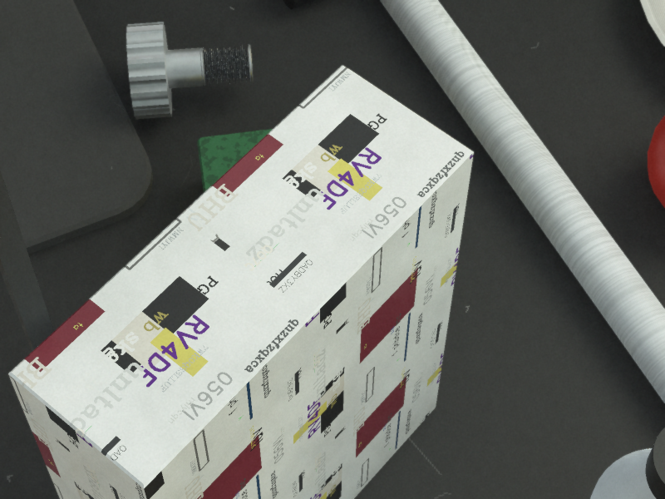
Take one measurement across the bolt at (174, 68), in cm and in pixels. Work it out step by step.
Real span ≈ 6.3 cm
Edge pixels: (129, 72), (251, 62)
Span in the image = sqrt((251 - 129)^2 + (72 - 62)^2) = 122 px
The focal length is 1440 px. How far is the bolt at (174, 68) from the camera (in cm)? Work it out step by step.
Distance from the camera = focal length * real span / span in the image = 1440 * 6.3 / 122 = 74.4 cm
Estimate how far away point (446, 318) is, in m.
0.59
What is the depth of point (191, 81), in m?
0.73
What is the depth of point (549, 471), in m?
0.64
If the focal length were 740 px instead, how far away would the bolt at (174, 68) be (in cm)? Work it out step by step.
Distance from the camera = focal length * real span / span in the image = 740 * 6.3 / 122 = 38.2 cm
